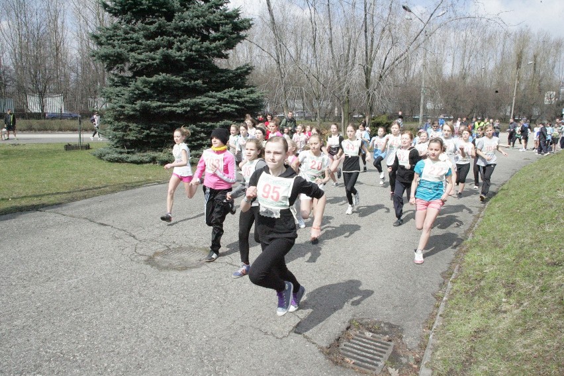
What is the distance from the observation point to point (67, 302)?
4.56 m

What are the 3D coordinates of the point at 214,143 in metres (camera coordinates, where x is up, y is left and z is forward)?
(0.65, 0.98, 6.10)

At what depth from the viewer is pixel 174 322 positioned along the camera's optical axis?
419cm

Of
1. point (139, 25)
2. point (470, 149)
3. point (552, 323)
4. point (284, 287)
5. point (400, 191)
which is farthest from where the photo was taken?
point (139, 25)

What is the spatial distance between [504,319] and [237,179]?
9981 millimetres

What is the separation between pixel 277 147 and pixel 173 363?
7.06 ft

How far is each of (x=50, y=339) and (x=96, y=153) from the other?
14.3m

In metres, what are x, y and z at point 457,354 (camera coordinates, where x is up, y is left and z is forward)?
(-1.40, -1.48, 3.52)

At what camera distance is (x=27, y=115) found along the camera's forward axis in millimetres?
39750

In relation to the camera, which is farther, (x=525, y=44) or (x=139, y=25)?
(x=525, y=44)

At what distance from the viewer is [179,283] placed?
512 centimetres

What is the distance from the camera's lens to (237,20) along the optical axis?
1616 cm

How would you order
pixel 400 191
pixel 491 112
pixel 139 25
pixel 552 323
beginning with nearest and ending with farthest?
pixel 552 323 < pixel 400 191 < pixel 139 25 < pixel 491 112

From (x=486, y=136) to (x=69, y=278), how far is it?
9841 millimetres

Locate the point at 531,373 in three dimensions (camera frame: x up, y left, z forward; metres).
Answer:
(-1.34, -1.81, 3.03)

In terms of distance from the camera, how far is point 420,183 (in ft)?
20.8

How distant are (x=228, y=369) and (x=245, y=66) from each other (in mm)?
14978

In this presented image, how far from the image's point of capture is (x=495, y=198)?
10.2 metres

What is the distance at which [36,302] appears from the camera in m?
4.54

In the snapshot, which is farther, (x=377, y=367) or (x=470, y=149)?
(x=470, y=149)

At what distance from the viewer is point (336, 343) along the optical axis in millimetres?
3896

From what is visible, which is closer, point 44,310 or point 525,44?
point 44,310

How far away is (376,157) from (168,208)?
6.43 metres
